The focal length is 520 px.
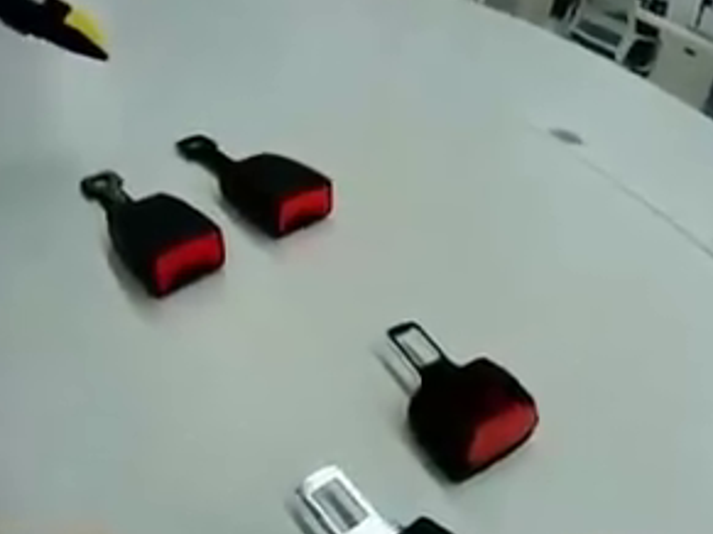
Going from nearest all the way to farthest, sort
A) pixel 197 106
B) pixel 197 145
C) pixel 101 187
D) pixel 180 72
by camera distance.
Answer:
pixel 101 187 → pixel 197 145 → pixel 197 106 → pixel 180 72

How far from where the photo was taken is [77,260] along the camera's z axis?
0.31m

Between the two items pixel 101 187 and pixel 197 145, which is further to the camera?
pixel 197 145

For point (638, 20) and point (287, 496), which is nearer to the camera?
point (287, 496)

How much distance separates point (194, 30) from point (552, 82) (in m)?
0.61

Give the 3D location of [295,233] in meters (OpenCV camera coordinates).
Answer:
(-0.042, -0.023, 0.361)

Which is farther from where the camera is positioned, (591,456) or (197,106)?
(197,106)

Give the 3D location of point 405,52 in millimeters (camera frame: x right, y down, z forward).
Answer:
(82, -345, 784)

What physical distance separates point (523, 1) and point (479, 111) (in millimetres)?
4304

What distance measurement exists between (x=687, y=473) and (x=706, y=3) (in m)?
4.16

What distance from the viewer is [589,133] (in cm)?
66.5

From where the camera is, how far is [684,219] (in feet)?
1.71

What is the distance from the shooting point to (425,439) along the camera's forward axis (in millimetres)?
233

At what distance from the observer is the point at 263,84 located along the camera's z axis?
0.59 meters

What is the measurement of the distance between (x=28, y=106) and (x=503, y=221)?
0.54 meters

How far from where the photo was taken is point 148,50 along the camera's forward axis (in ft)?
2.24

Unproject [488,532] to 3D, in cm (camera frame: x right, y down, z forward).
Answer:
(6.2, 11.7, 20.7)

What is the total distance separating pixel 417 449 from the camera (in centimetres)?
23.7

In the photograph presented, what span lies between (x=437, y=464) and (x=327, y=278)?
0.461 feet

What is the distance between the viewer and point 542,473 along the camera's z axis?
23.6 cm

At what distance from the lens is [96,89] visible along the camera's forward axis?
552mm

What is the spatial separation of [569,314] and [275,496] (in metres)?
0.23

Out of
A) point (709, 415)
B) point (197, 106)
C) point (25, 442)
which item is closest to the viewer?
point (25, 442)
